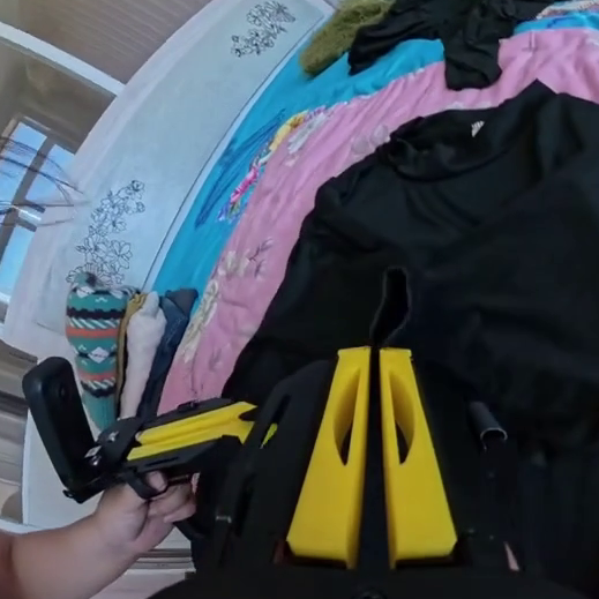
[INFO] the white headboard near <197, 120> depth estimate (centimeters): 126.9
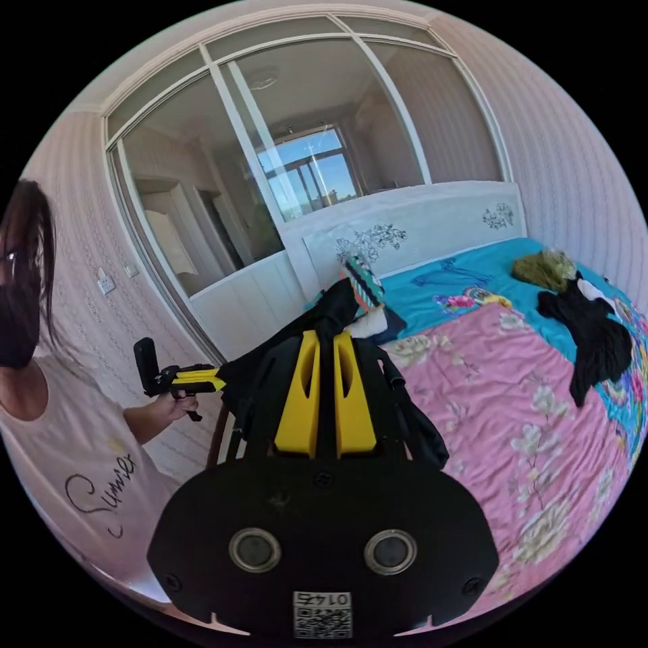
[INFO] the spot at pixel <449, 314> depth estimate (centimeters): 79.3
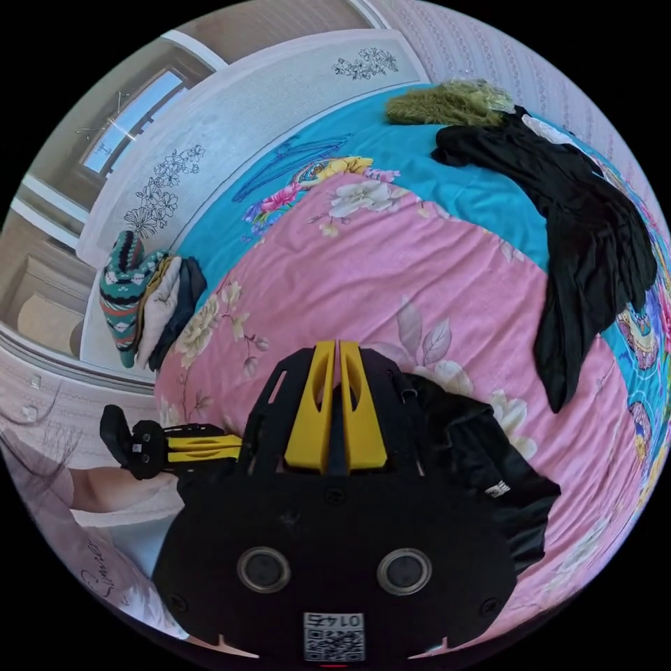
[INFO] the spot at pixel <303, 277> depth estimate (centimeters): 31.2
